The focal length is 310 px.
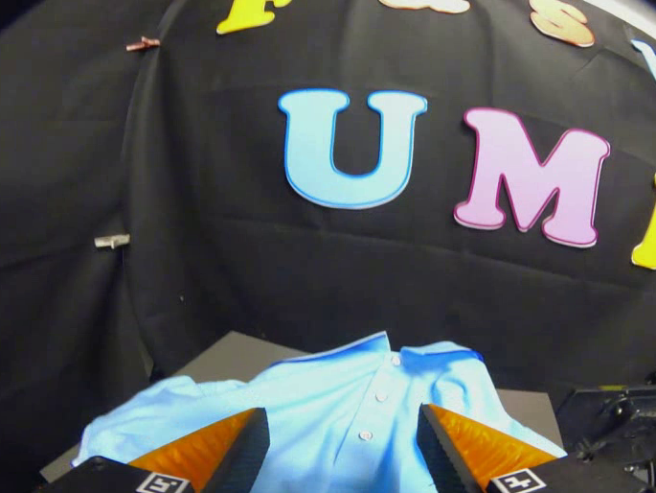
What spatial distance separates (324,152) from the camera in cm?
67.1

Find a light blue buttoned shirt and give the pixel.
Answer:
(348, 439)

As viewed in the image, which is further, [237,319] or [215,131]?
[237,319]

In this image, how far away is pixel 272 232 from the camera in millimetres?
747

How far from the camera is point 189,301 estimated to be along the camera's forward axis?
0.871 meters

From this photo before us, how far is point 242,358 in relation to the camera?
31.9 centimetres

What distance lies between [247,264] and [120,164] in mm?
502

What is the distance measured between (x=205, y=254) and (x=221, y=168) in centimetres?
26.8

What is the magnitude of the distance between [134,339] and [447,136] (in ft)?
3.483

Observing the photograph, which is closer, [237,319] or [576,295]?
[576,295]

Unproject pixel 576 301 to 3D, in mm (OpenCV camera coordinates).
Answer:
(605, 135, 582)

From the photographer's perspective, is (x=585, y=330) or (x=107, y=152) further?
(x=107, y=152)

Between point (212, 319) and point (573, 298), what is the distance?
3.252 ft

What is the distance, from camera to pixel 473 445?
0.086 meters

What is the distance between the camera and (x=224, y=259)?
2.627ft

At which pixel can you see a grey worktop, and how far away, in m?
[233, 358], 0.319 m

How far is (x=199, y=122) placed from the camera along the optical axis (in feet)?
2.350

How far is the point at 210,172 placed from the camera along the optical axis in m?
0.745

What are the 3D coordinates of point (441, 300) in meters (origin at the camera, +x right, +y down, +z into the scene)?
(0.265, 0.141, 0.687)
